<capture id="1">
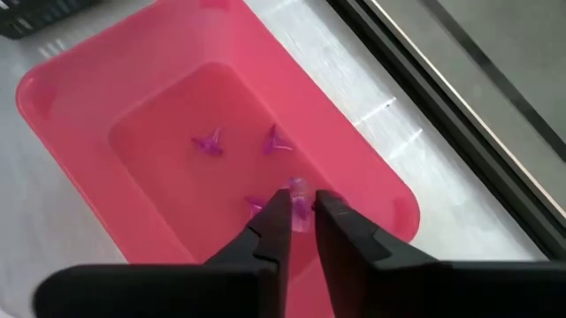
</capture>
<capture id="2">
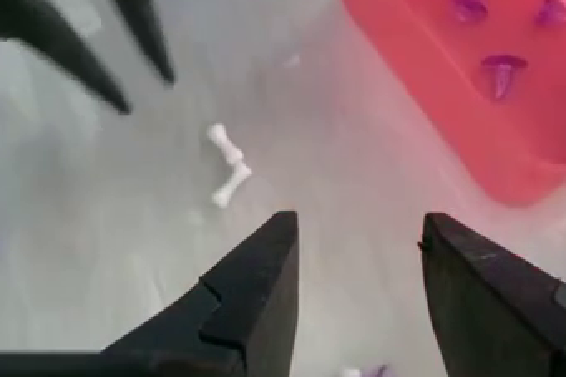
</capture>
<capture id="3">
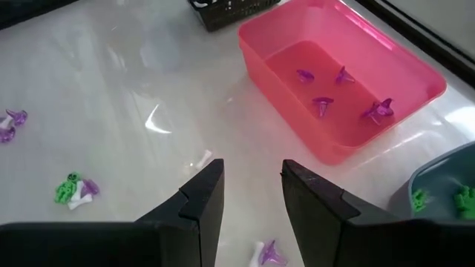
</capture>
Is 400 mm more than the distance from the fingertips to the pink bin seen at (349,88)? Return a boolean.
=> True
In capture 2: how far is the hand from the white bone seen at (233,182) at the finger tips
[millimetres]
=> 168
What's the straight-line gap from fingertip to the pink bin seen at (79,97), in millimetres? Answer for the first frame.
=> 149
